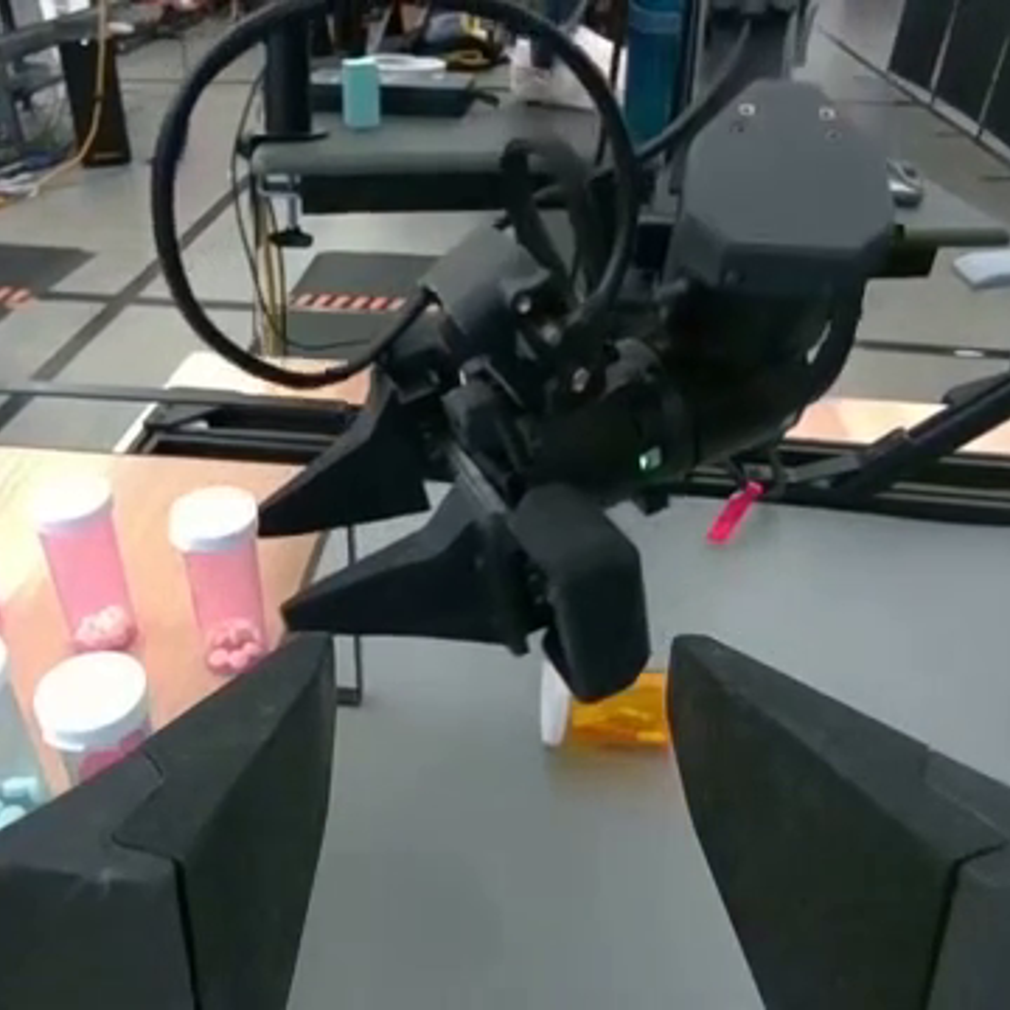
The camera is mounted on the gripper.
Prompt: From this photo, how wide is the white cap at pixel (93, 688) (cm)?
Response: 2.7

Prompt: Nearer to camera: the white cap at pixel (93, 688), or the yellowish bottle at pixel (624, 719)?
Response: white cap

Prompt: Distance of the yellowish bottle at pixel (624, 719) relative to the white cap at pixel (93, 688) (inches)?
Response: 12.0

